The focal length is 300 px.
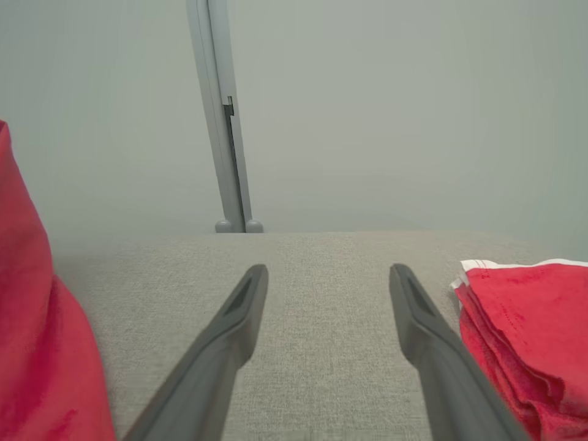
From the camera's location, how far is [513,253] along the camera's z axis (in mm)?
313

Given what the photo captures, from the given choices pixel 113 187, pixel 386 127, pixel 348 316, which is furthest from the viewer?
pixel 113 187

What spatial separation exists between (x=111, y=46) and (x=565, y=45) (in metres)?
0.84

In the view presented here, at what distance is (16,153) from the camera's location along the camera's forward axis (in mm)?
690

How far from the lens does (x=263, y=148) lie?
64.8 centimetres

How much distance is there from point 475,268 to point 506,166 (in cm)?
51.9

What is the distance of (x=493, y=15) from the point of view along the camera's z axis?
51.9cm

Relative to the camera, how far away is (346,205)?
0.68 meters

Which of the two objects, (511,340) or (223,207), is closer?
(511,340)

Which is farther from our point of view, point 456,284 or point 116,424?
point 456,284

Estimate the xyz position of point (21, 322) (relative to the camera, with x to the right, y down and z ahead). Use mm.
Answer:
(-174, 65, 197)

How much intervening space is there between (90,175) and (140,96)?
0.704 ft

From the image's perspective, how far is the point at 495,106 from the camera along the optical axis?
0.57 m

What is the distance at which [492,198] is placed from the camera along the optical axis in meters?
0.64

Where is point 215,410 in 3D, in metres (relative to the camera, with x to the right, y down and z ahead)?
(-0.017, 0.040, 0.063)

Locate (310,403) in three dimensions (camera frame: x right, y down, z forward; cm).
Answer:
(0.9, 10.6, 16.6)

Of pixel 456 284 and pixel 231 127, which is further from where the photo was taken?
pixel 231 127

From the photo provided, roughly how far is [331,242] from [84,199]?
2.073 ft

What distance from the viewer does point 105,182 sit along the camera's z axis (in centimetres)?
70.2

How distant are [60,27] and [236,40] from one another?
1.057 feet

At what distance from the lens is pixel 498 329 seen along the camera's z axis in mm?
176

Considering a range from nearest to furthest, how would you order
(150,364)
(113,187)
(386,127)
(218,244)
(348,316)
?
(150,364), (348,316), (218,244), (386,127), (113,187)

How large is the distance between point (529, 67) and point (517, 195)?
0.837 ft
